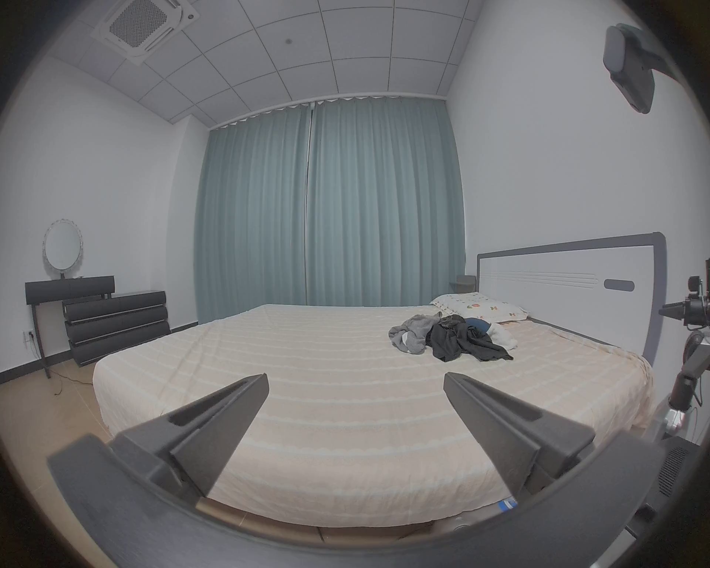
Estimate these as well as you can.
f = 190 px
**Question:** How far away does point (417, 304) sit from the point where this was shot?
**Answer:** around 6.3 ft

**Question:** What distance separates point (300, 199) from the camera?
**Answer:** around 6.4 ft

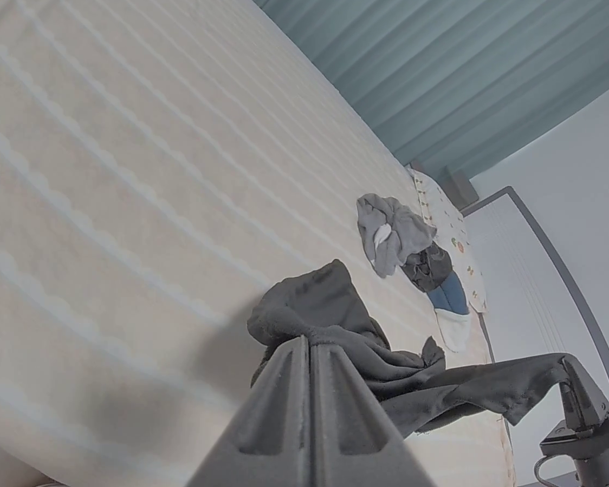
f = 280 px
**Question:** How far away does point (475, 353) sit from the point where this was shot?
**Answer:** around 3.0 ft

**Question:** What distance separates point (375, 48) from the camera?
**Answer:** around 4.2 ft

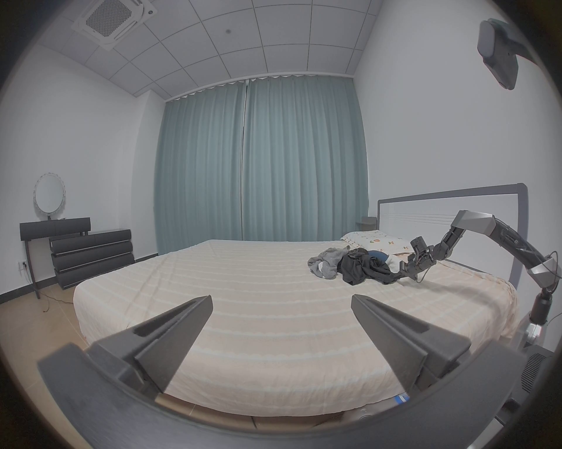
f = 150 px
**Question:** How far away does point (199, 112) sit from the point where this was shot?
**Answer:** around 6.3 ft

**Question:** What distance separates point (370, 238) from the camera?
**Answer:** around 3.8 ft

